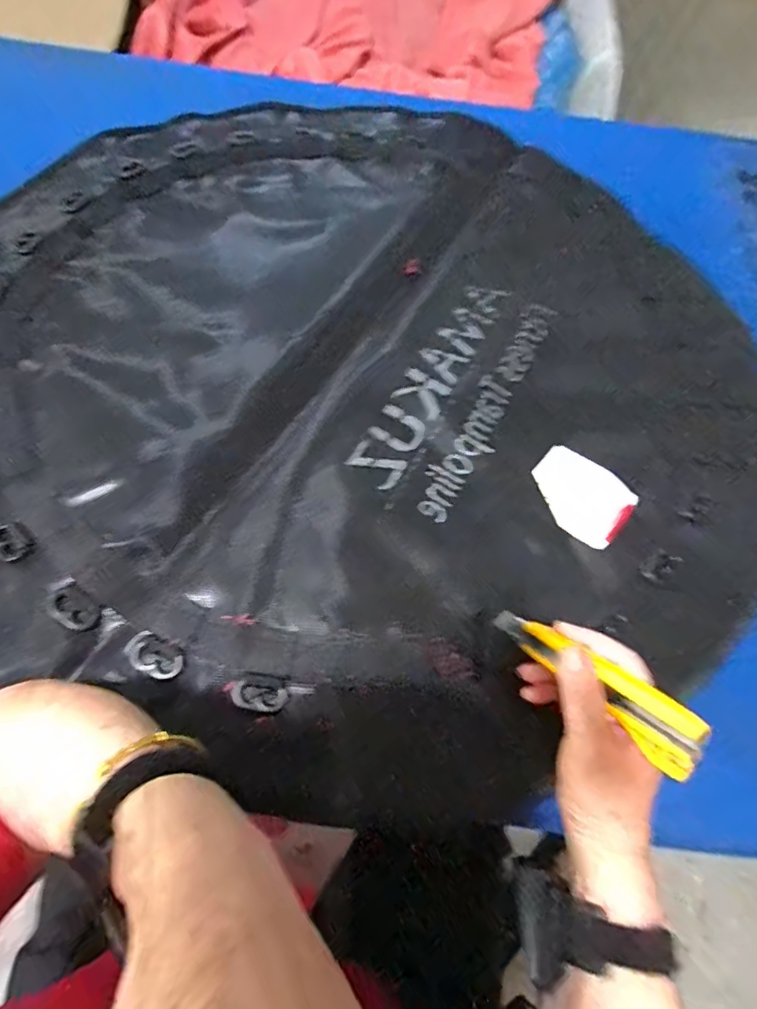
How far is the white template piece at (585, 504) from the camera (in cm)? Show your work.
Edges: (538, 462), (622, 528)
Physical span parallel to the image plane: about 10.3 cm
Apparent span = sqrt((622 - 538)^2 + (528 - 462)^2) = 107 px
Focal length: about 520 px
Depth = focal length * physical span / apparent span = 520 * 10.3 / 107 = 50.1 cm
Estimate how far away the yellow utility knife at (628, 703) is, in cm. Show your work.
Edges: (501, 611), (690, 777)
Physical span parallel to the image plane: about 17.8 cm
Apparent span = sqrt((690 - 501)^2 + (777 - 611)^2) = 252 px
Depth = focal length * physical span / apparent span = 520 * 17.8 / 252 = 36.7 cm
